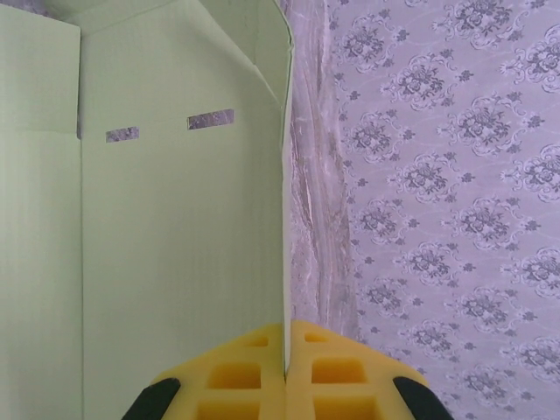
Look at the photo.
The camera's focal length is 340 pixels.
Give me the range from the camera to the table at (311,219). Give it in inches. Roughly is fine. about 15 in
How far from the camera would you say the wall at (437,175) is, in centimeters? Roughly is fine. about 42 cm
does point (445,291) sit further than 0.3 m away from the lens yes
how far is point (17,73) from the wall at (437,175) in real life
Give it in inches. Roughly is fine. about 16 in
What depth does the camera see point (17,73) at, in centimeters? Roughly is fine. about 13 cm
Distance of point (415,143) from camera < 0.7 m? yes
